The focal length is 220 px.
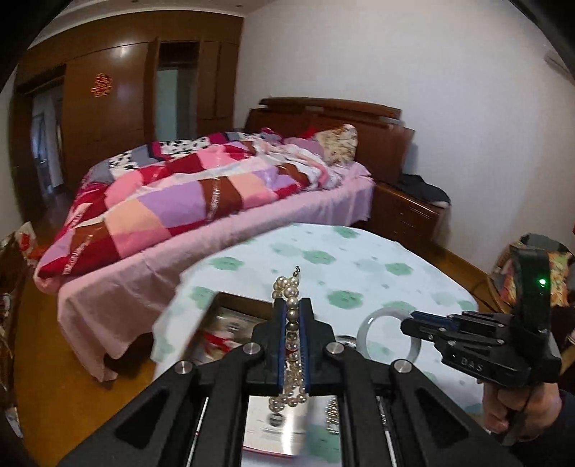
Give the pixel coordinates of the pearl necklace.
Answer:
(292, 309)

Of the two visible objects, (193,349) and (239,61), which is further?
(239,61)

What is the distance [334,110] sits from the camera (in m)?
1.662

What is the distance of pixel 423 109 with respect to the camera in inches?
47.58

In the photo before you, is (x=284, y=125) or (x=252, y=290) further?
(x=284, y=125)

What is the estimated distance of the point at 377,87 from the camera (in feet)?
4.555

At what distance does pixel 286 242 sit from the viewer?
484mm

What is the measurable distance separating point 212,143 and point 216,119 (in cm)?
140.2

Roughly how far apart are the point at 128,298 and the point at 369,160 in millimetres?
1688

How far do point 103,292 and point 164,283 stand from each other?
0.750 feet

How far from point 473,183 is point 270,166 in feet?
4.764

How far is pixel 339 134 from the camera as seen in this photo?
152.5 cm

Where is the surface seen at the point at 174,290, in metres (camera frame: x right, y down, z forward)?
(-0.411, 0.150, 0.700)

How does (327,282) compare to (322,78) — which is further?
(322,78)

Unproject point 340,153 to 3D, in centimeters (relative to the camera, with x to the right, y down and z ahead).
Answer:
(36.5, -68.4, 147.8)

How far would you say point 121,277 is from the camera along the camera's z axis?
55.3 cm

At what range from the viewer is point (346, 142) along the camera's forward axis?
4.929 feet

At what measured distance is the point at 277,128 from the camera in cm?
208.4
